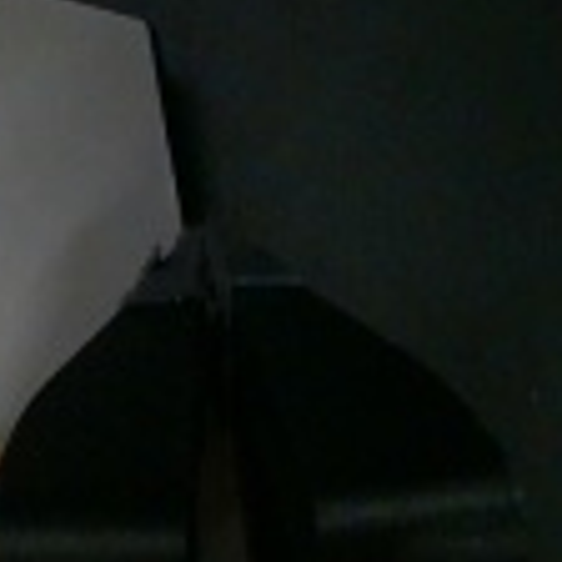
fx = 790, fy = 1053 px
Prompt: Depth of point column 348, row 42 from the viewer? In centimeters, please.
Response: Roughly 20.4 cm.

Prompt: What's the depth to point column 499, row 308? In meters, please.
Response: It's roughly 0.193 m from the lens.

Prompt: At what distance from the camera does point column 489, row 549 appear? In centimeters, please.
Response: Depth: 7.7 cm.

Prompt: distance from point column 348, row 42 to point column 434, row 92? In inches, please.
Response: About 0.9 in.

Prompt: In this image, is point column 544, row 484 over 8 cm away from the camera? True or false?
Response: True.

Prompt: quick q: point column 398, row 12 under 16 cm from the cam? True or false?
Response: False.

